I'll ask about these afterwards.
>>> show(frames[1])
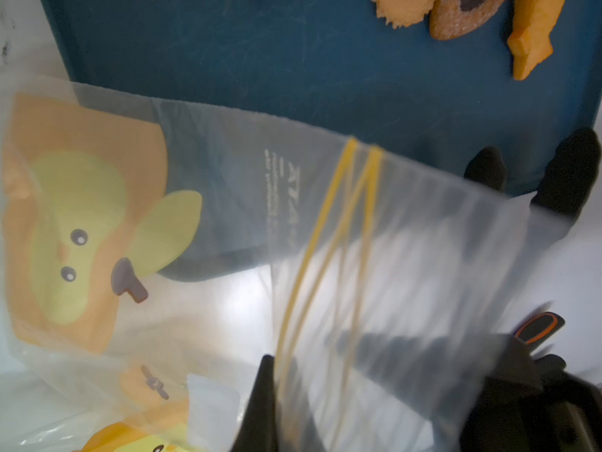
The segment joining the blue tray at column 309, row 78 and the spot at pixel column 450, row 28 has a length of 9.7 cm.
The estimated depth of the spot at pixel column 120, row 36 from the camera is 12.1 cm.
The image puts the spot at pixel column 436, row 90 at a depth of 18.8 cm.
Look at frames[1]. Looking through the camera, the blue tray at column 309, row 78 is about 15.7 cm away.
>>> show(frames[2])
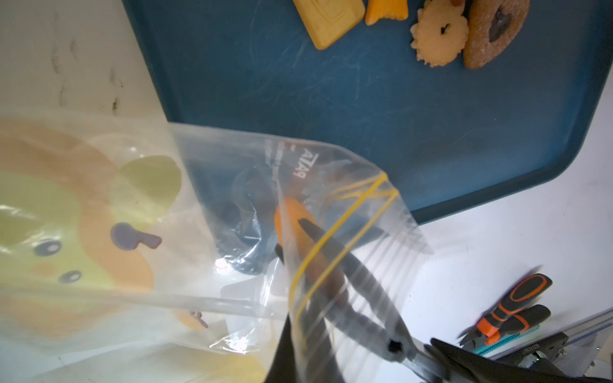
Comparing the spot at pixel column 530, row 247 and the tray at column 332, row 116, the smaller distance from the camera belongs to the tray at column 332, row 116.
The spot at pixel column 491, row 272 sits 28.7 cm from the camera.
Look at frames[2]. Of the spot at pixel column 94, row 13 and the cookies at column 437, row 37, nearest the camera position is the spot at pixel column 94, row 13.
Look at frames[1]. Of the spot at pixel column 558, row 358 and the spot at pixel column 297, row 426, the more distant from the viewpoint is the spot at pixel column 558, row 358.
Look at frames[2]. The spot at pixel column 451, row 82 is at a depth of 17.1 cm.
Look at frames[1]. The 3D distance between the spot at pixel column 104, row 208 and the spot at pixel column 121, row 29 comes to 9.1 cm.
